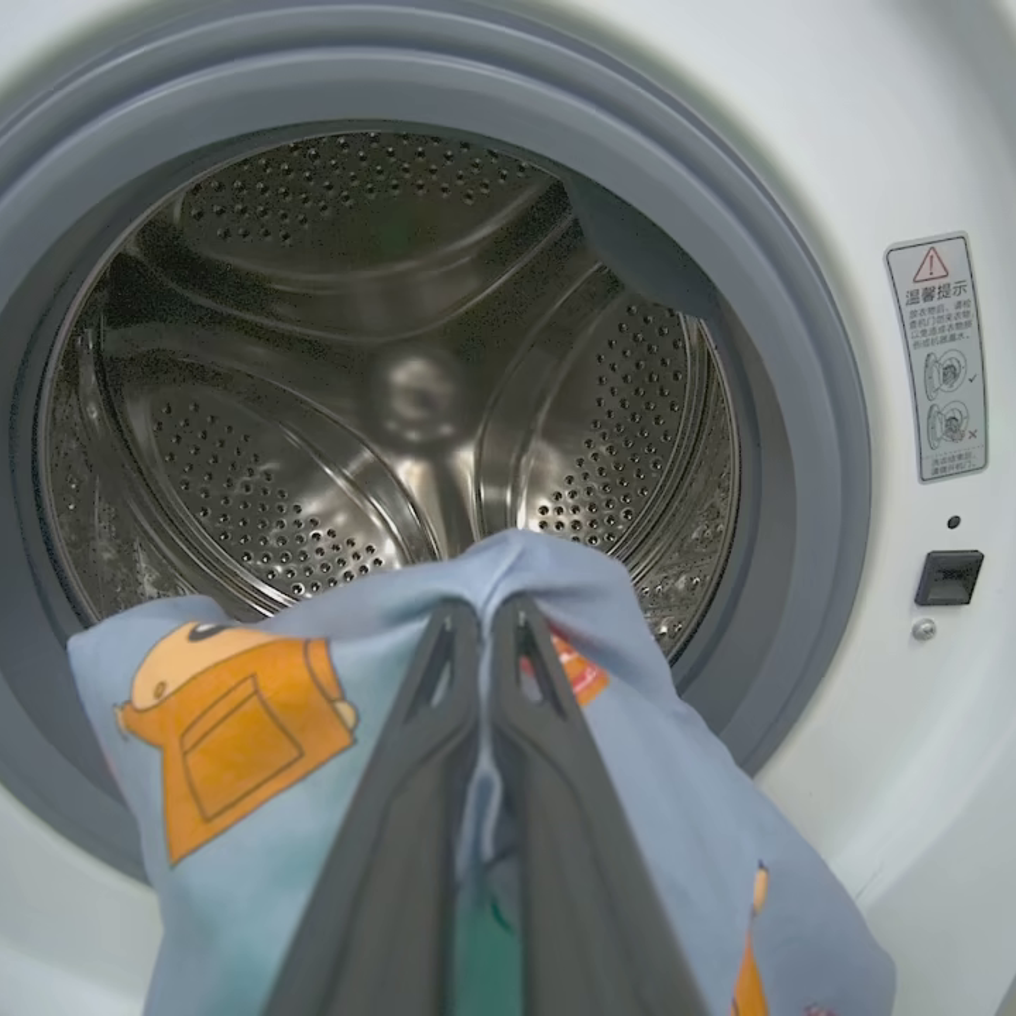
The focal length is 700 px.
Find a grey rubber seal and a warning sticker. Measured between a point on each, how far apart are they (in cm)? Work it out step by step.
Grey rubber seal: pixel (188, 79), depth ~ 16.6 cm
Warning sticker: pixel (929, 265), depth ~ 20.5 cm
Difference in the image plane ~ 20.6 cm
Depth difference = 20.5 - 16.6 = 3.9 cm
Straight-line distance = sqrt(difference in the image plane**2 + depth difference**2) = sqrt(20.6**2 + 3.9**2) = 21.0 cm
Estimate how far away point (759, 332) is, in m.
0.21
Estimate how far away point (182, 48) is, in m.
0.16
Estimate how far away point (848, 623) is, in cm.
25.1
